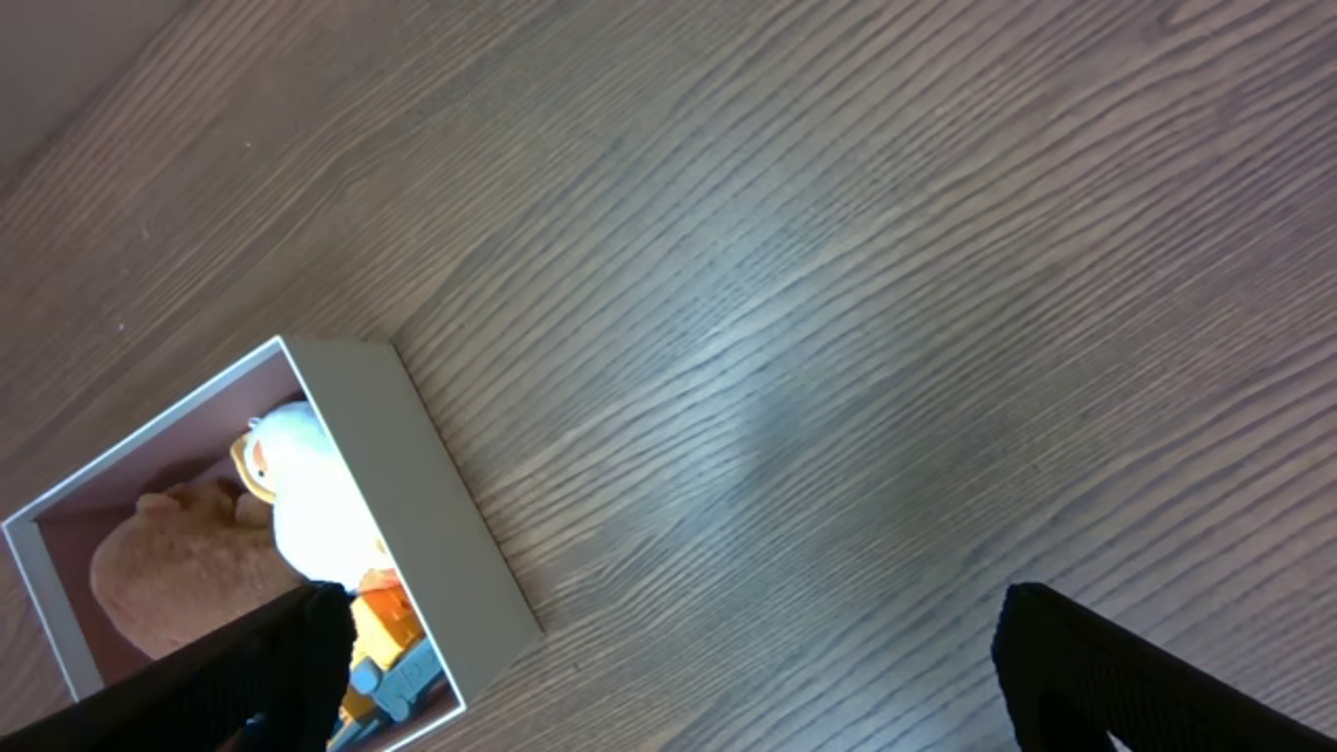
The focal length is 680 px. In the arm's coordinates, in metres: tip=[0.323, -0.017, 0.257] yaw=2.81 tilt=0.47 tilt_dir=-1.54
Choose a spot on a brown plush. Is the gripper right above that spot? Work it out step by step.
Brown plush: pixel (189, 571)
Where the gripper would land: (754, 445)
Error right in the image ≈ -0.277 m
Error up in the image ≈ -0.065 m
Image right, in the arm's axes = (cos(yaw), sin(yaw)) = (cos(2.81), sin(2.81)) = (-0.946, 0.326)
Image up, in the arm's axes = (-sin(yaw), cos(yaw)) = (-0.326, -0.946)
Move = error right × image right + error up × image up = -0.277 × (-0.946, 0.326) + (-0.065) × (-0.326, -0.946) = (0.283, -0.029) m
New position = tip + move = (0.323, -0.017) + (0.283, -0.029) = (0.606, -0.046) m
Length of the move = √(0.283² + (-0.029)²) = 0.284 m
Lined up (within 0.02 m)? 0.284 ≥ 0.02, so no
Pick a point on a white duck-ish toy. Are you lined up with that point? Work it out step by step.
White duck-ish toy: pixel (289, 466)
Where the gripper would land: (754, 445)
Error right in the image ≈ -0.229 m
Error up in the image ≈ -0.012 m
Image right, in the arm's axes = (cos(yaw), sin(yaw)) = (cos(2.81), sin(2.81)) = (-0.946, 0.326)
Image up, in the arm's axes = (-sin(yaw), cos(yaw)) = (-0.326, -0.946)
Move = error right × image right + error up × image up = -0.229 × (-0.946, 0.326) + (-0.012) × (-0.326, -0.946) = (0.221, -0.063) m
New position = tip + move = (0.323, -0.017) + (0.221, -0.063) = (0.544, -0.080) m
Length of the move = √(0.221² + (-0.063)²) = 0.230 m
Lined up (within 0.02 m)? 0.230 ≥ 0.02, so no
